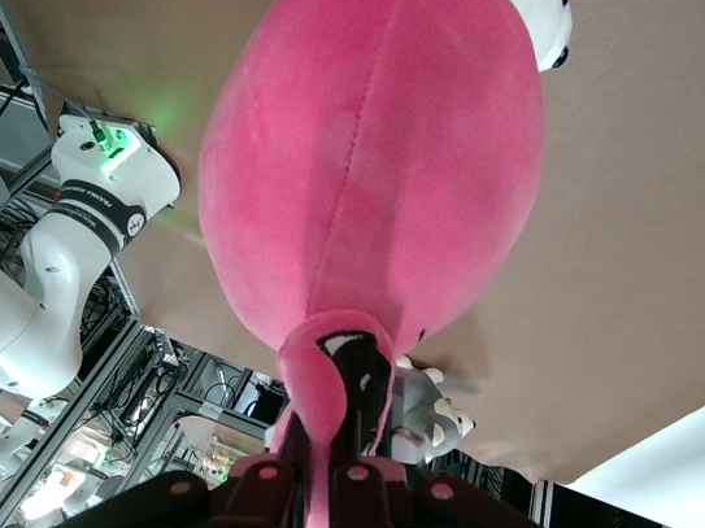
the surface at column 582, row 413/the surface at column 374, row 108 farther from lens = surface at column 582, row 413
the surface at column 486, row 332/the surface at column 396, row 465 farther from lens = surface at column 486, row 332
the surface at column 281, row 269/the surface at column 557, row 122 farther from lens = surface at column 557, row 122
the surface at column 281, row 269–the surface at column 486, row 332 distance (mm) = 763
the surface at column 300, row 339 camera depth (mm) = 152
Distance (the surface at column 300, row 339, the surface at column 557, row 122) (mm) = 495
